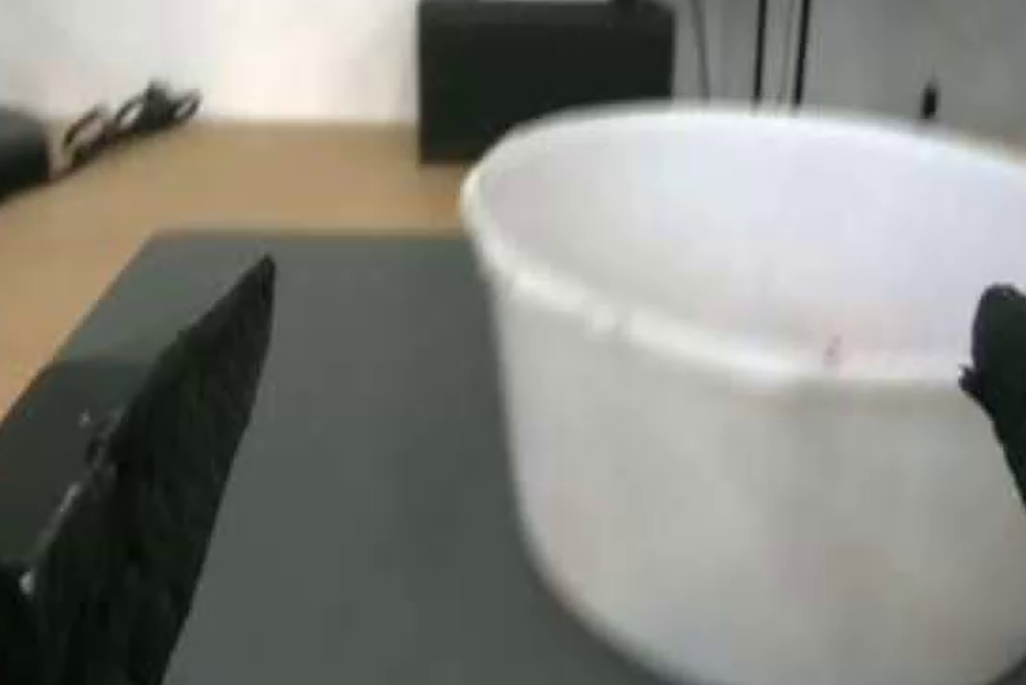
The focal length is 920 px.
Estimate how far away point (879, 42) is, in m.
3.02
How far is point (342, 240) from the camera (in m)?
0.57
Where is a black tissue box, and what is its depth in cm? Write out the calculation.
Position in the image: (504, 63)
Edges: (419, 71), (672, 71)
Apparent size = 672 − 419 = 253 px
Real size ≈ 19.2 cm
Distance = focal length × real size ÷ apparent size = 920 × 19.2 ÷ 253 = 69.8 cm
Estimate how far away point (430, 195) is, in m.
0.65
